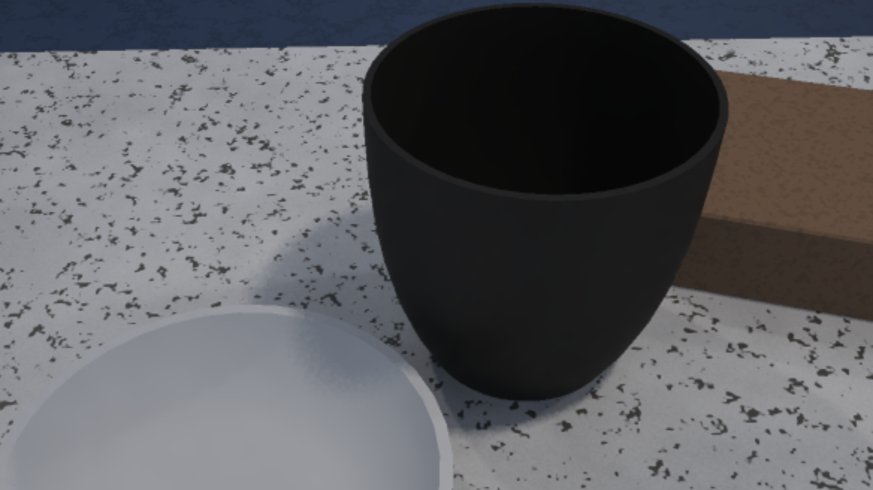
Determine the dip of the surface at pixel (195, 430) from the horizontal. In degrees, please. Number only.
18
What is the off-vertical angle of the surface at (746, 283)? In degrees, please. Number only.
0
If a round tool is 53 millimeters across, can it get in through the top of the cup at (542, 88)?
Yes
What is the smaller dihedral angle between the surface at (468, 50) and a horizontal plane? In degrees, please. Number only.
89
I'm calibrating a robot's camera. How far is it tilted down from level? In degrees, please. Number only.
41
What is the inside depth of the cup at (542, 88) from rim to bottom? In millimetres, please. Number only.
78
